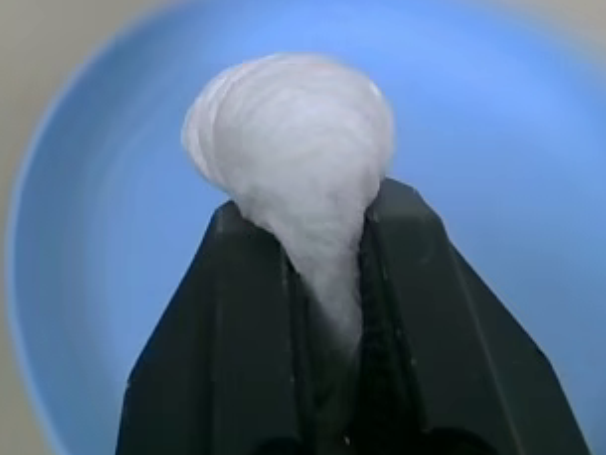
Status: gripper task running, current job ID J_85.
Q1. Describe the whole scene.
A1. A black two-fingered gripper is pinching a soft white wad between its fingertips. Behind it is a round blue plate or dish resting on a beige surface.

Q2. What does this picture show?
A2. The picture shows a black gripper holding a soft white wad over a blue plate or dish.

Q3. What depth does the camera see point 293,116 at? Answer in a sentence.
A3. Point 293,116 sits about 8.1 cm away.

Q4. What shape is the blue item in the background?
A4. Round

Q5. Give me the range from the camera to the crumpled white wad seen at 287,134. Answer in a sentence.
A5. I'd estimate 8.0 cm.

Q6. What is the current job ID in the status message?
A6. The current job ID is J_85.

